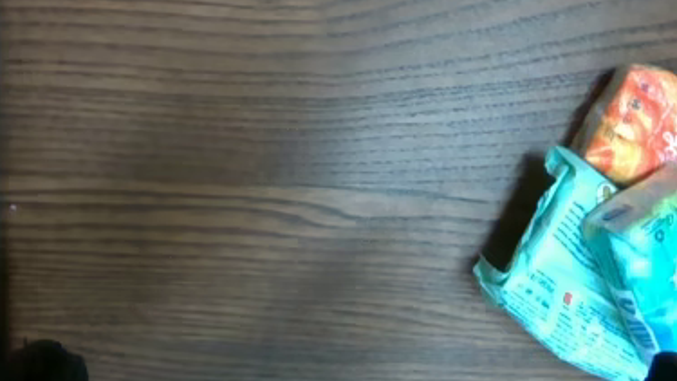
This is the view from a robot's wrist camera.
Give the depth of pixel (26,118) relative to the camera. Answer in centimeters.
26.6 centimeters

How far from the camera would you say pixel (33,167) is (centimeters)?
26.7 centimeters

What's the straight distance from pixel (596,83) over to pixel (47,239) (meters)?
0.261 meters

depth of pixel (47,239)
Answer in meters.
0.268 meters

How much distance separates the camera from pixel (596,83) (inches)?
10.5 inches

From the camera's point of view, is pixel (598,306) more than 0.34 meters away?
No

